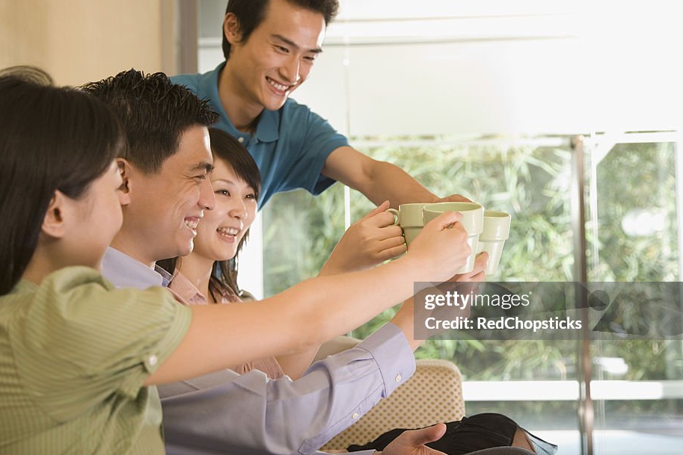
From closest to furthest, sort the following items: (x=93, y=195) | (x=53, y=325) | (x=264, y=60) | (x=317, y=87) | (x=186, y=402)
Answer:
1. (x=53, y=325)
2. (x=93, y=195)
3. (x=186, y=402)
4. (x=264, y=60)
5. (x=317, y=87)

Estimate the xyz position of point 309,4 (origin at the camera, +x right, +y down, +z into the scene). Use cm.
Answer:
(-8, -56, 190)

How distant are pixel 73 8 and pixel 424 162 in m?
1.32

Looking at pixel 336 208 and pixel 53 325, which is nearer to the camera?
pixel 53 325

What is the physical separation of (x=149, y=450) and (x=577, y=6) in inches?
94.1

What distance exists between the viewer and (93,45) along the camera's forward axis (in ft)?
7.14

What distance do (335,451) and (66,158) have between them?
104 centimetres

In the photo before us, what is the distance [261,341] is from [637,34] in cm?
235

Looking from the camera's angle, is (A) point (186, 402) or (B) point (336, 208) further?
(B) point (336, 208)

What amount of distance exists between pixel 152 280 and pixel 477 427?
842 millimetres

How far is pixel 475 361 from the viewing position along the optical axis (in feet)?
9.66

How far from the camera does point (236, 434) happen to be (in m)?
0.97

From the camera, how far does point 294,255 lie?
2.76 meters

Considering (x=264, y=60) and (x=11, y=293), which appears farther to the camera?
(x=264, y=60)

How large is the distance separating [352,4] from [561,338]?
4.89 feet

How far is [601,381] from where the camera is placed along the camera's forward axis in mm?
2807

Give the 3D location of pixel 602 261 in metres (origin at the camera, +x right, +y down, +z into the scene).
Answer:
(0.96, 0.13, 2.78)

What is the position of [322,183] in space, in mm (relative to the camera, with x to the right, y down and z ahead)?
(-49, -115, 1969)

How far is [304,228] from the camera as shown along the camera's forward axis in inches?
109

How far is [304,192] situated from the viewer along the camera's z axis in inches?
108

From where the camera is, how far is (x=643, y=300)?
270 centimetres

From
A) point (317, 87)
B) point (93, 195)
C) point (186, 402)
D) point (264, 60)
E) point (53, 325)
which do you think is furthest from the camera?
point (317, 87)

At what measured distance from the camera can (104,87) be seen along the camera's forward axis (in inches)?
50.3
